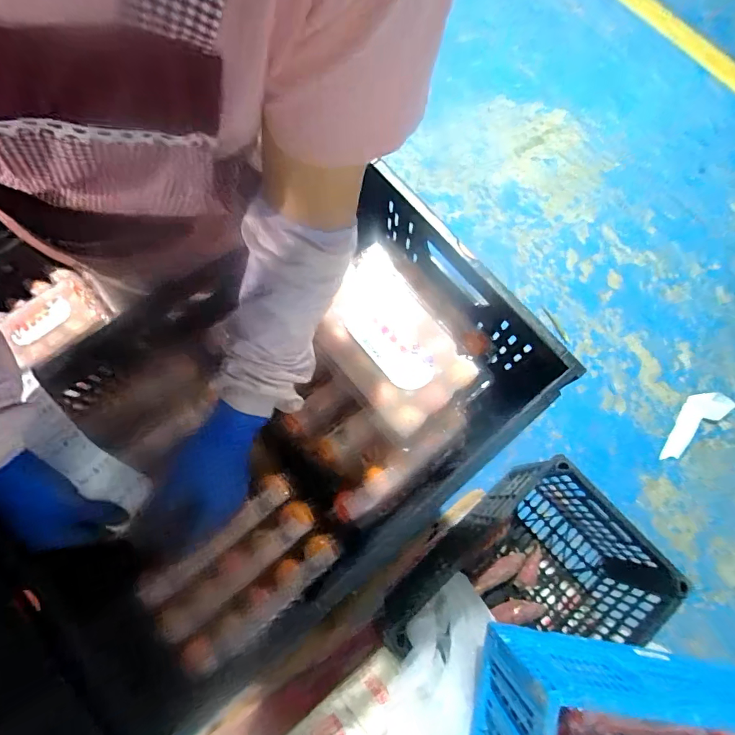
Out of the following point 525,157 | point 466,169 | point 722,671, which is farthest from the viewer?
point 466,169

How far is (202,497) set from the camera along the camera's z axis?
1.585 ft

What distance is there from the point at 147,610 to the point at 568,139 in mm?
1951

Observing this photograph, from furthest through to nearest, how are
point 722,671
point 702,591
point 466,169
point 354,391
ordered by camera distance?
1. point 466,169
2. point 702,591
3. point 722,671
4. point 354,391

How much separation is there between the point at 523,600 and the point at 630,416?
820 millimetres

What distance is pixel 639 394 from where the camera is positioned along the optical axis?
1.464 metres

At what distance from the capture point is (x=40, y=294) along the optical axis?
3.306 ft

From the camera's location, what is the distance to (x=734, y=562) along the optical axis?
1.352m

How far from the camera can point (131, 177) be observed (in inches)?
11.44

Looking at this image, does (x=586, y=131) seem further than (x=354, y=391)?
Yes

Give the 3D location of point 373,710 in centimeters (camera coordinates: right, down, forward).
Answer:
(1.1, 61.5, 71.7)

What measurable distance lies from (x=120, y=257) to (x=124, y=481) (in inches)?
9.38

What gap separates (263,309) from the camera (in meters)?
0.419

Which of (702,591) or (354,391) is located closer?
(354,391)

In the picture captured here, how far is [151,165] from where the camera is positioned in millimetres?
280

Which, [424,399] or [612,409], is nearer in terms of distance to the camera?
[424,399]

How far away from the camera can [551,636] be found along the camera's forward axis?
0.706 metres

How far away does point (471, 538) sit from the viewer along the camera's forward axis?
38.35 inches

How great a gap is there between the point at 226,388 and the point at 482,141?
185.1 centimetres

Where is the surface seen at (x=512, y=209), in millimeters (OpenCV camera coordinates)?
(563, -601, 1673)

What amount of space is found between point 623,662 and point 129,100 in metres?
0.943

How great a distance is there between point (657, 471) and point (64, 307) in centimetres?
185.3

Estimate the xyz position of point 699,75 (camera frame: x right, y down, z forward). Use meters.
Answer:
(1.281, -1.111, 1.671)
